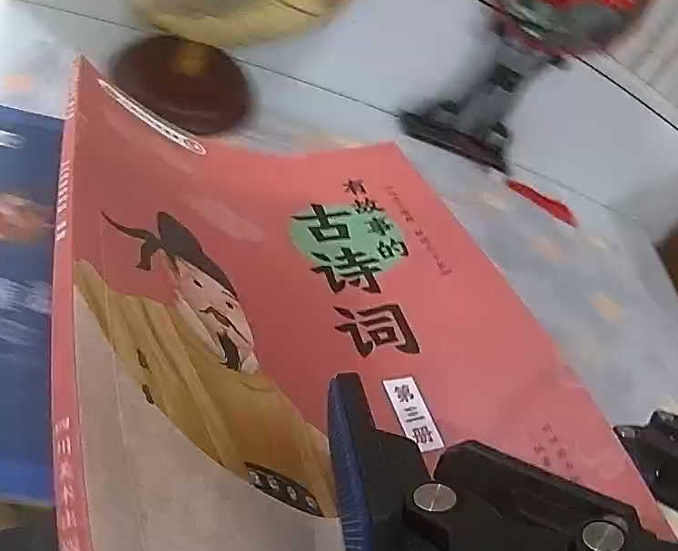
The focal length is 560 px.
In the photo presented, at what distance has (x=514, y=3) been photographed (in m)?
0.506

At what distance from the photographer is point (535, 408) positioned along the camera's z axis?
0.522ft

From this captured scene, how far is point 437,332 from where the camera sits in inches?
7.14

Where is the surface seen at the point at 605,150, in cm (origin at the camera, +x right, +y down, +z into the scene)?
(37.3, -16.6, 69.6)

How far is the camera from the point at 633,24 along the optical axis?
527 mm

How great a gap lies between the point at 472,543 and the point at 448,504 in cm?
1.0

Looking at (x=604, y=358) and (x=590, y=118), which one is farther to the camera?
(x=590, y=118)

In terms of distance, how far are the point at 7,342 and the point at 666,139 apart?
815 mm

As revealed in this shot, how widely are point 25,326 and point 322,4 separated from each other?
280 mm

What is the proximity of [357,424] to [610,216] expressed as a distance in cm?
78.7

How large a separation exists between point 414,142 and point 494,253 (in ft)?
0.533

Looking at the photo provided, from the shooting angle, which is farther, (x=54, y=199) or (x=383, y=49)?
(x=383, y=49)

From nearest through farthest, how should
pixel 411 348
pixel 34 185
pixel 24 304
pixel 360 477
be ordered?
pixel 360 477 < pixel 411 348 < pixel 24 304 < pixel 34 185

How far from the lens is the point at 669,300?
708 millimetres

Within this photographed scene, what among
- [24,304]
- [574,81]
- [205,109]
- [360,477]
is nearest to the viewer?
[360,477]

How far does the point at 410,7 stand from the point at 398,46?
0.047 meters

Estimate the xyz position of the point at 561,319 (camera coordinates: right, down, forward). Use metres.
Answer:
(0.218, 0.045, 0.514)

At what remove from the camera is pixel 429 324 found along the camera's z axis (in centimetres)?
18.3

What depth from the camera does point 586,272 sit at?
0.607 meters

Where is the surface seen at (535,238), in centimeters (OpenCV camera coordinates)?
(22.0, -3.9, 59.4)

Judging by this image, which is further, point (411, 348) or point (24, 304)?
point (24, 304)

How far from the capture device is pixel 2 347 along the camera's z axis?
19.8cm

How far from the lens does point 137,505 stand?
0.076 meters
